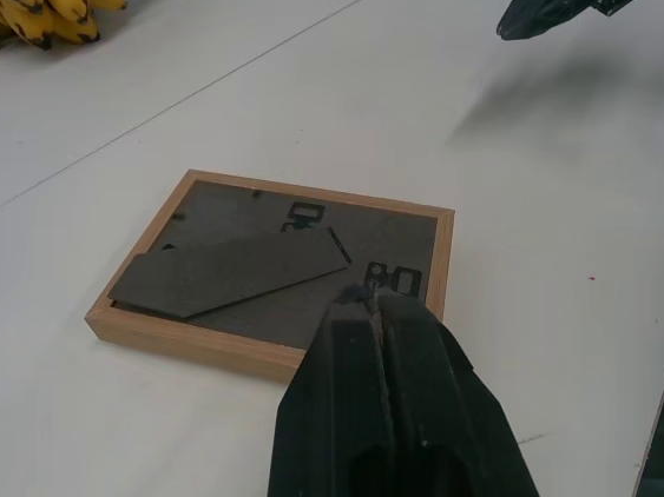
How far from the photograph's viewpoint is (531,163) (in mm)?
318

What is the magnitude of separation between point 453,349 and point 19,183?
33.8cm

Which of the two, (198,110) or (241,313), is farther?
(198,110)

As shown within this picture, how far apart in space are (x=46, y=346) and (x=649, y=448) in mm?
282

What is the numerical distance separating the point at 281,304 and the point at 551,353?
13.3 centimetres

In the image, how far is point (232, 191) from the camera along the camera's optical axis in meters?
0.271

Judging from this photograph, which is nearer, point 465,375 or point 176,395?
point 465,375

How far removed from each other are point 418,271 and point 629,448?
0.119 meters

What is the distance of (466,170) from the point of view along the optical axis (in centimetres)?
31.4

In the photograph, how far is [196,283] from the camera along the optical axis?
0.726 ft

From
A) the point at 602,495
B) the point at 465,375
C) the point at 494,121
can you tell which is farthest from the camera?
the point at 494,121

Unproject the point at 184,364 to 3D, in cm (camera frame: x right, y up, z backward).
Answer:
(-7.0, -5.5, -21.9)

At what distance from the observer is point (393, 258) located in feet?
0.773

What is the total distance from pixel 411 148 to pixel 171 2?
0.341 meters

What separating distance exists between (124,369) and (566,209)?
0.880 feet

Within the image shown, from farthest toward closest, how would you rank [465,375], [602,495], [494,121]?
[494,121] → [602,495] → [465,375]

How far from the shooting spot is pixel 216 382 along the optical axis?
8.38 inches

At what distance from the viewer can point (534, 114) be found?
0.355m

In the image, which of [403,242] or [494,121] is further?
[494,121]

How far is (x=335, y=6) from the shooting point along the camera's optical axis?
489 millimetres

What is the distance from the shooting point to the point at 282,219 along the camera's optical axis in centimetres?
25.5

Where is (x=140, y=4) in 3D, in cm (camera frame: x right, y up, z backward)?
(-20.2, 26.0, -49.5)

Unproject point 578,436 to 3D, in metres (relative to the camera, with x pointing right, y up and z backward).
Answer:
(0.108, -0.082, -0.198)
